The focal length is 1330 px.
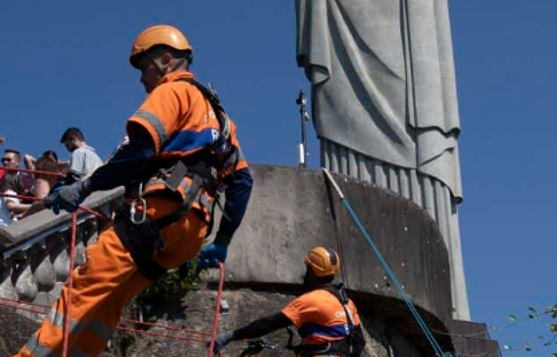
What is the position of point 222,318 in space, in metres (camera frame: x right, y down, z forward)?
(-0.38, 0.95, 9.02)

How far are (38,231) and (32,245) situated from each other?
10cm

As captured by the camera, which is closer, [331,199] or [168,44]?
[168,44]

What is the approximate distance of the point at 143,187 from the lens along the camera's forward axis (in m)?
5.12

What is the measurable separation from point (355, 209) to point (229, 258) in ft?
3.92

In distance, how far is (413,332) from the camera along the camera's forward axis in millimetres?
10383

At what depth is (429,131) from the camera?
17.1 metres

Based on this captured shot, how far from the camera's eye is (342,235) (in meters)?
9.79

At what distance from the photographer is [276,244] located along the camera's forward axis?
9.51 m

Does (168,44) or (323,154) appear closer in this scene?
(168,44)

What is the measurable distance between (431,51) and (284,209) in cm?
848

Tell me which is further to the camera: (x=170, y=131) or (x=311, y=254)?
(x=311, y=254)

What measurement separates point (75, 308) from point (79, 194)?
43 centimetres

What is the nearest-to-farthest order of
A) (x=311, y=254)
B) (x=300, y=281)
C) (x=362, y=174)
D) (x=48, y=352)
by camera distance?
(x=48, y=352) < (x=311, y=254) < (x=300, y=281) < (x=362, y=174)

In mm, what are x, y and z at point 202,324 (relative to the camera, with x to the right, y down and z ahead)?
(-501, 967, 8835)

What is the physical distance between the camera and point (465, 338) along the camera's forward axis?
14.2 metres

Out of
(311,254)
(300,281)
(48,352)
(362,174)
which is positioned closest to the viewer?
(48,352)

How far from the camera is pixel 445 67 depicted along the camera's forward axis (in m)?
17.7

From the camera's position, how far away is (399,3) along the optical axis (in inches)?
702

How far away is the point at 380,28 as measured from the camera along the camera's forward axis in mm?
17759

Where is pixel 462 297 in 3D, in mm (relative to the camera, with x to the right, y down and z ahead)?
(2193, 1418, 15833)

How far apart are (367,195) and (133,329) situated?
2.65m

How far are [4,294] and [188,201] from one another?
2.69 metres
